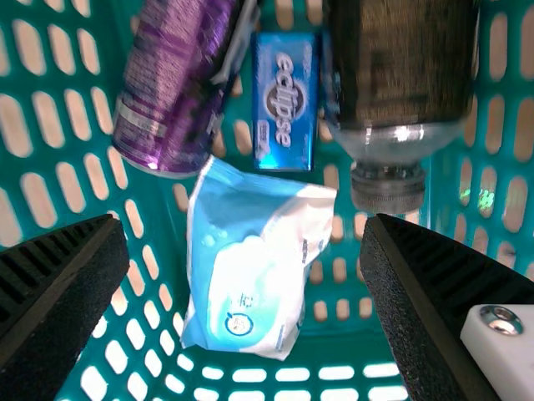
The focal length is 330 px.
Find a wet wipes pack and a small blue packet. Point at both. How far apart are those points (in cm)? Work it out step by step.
Wet wipes pack: at (246, 287), depth ≈ 19.8 cm
Small blue packet: at (285, 100), depth ≈ 18.5 cm
Gap in the image plane ≈ 11.2 cm
Depth gap = 19.8 - 18.5 = 1.3 cm
Total distance = sqrt(gap in the image plane^2 + depth gap^2) = sqrt(11.2^2 + 1.3^2) = 11.3 cm
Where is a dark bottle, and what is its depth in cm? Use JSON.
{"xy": [389, 185], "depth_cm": 16.6}
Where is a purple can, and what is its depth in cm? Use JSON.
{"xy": [175, 84], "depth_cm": 15.6}
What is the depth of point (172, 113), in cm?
16.2
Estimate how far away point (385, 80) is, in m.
0.139
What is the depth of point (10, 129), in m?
0.136
